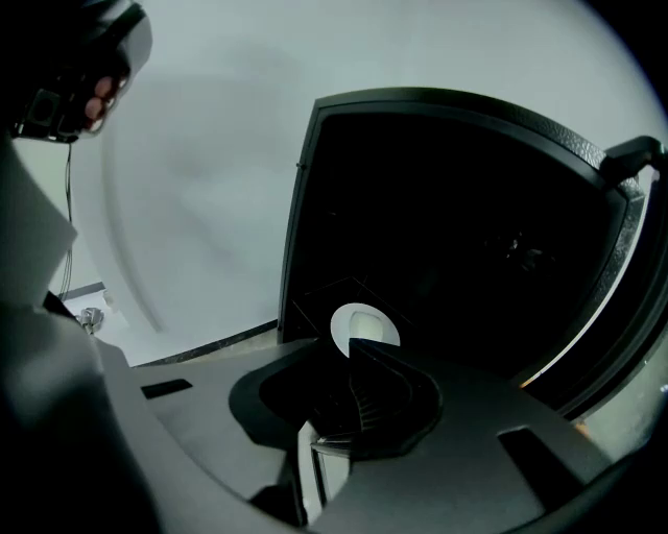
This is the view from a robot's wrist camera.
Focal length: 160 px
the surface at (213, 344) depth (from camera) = 0.67 meters
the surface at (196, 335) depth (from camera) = 0.57 meters
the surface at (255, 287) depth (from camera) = 0.69 meters
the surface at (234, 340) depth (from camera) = 0.76 meters
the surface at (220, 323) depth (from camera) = 0.65 meters
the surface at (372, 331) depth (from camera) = 0.29 meters
